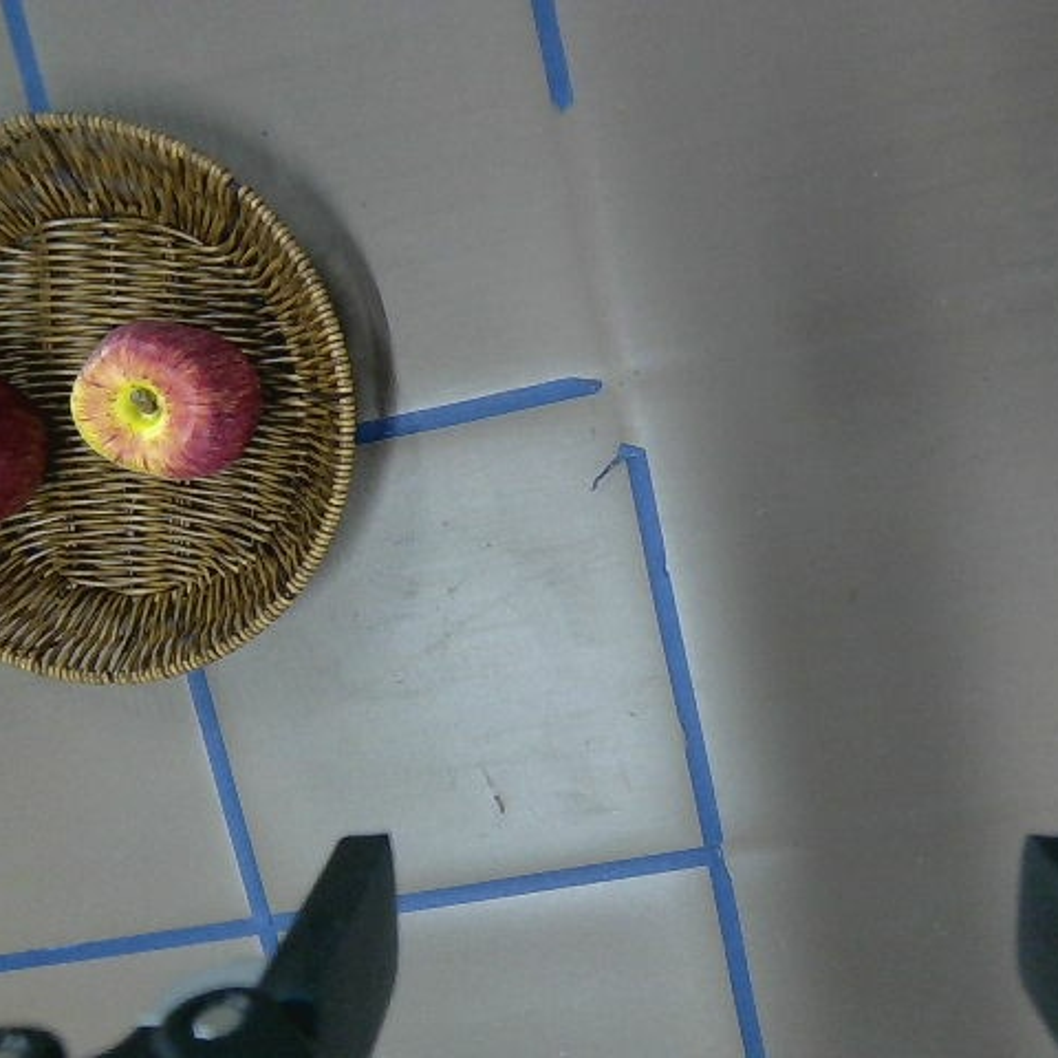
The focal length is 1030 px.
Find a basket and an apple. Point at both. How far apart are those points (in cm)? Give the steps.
Basket: at (49, 230), depth ≈ 48.0 cm
Apple: at (166, 395), depth ≈ 42.3 cm
Gap across the image ≈ 11.6 cm
Depth gap = 48.0 − 42.3 = 5.7 cm
Total distance = √(gap across the image² + depth gap²) = √(11.6² + 5.7²) = 12.9 cm
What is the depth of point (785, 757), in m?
0.499
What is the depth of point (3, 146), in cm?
44.7
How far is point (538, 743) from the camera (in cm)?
50.9
